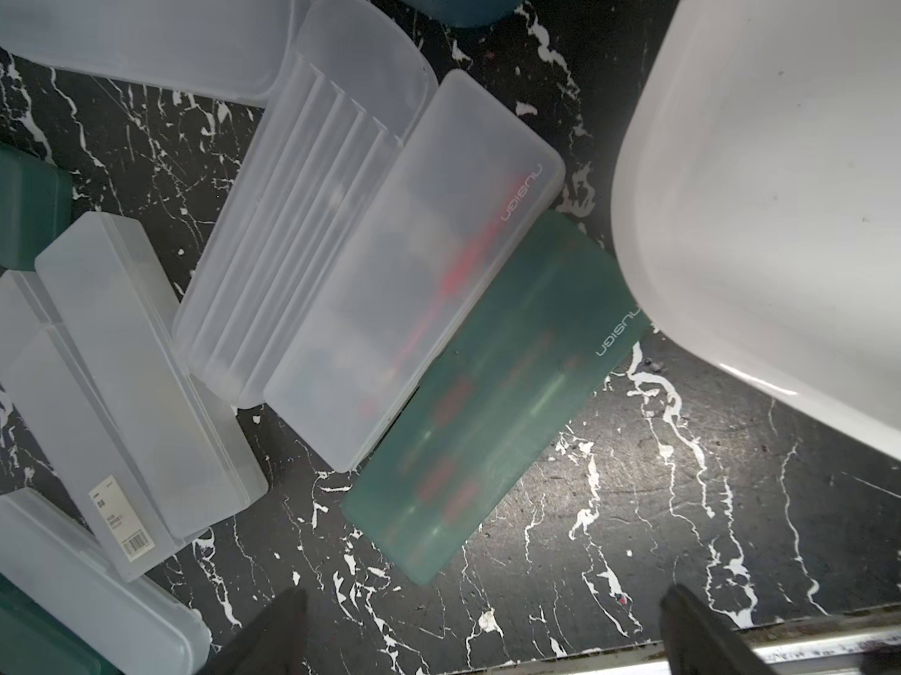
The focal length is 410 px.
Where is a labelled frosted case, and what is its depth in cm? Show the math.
Position in the image: (476, 175)
Edge pixels: (290, 425), (515, 116)
Apparent size = √((515 - 290)² + (425 - 116)²) = 382 px
True size ≈ 19.3 cm
Distance from the camera = focal length · true size / apparent size = 410 · 19.3 / 382 = 20.7 cm
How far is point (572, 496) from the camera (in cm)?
23.0
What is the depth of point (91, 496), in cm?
29.1
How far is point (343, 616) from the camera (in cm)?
28.5
